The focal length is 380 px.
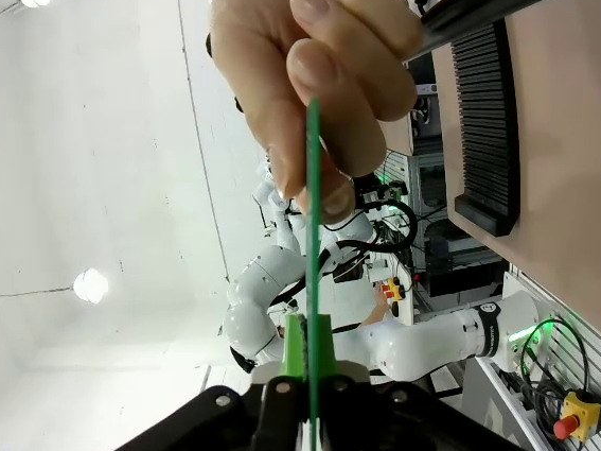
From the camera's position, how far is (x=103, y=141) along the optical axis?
4.442 metres

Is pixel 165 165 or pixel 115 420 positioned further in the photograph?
pixel 165 165

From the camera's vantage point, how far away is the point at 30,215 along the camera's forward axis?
457.9cm

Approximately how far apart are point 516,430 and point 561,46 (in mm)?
857

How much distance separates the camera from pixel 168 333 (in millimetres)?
4783

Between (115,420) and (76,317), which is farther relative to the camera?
(76,317)

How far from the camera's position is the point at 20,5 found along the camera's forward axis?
3.472m

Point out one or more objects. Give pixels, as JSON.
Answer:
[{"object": "thin green rectangular PCB", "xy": [313, 233]}]

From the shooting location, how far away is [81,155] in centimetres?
446.1

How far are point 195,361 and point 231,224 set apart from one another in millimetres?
1909

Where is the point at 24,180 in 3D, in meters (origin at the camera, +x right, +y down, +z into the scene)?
(-3.914, -0.649, 4.420)

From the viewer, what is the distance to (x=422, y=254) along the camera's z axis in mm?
1931

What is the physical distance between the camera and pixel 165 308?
215.15 inches

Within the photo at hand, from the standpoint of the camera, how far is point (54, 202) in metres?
4.618

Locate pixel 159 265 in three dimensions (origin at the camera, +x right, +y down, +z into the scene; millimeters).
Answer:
(-2040, 580, 5261)

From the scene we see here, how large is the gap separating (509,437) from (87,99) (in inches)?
204.53

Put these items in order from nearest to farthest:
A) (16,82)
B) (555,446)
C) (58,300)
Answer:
(555,446), (16,82), (58,300)

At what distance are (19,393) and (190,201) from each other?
347.6cm
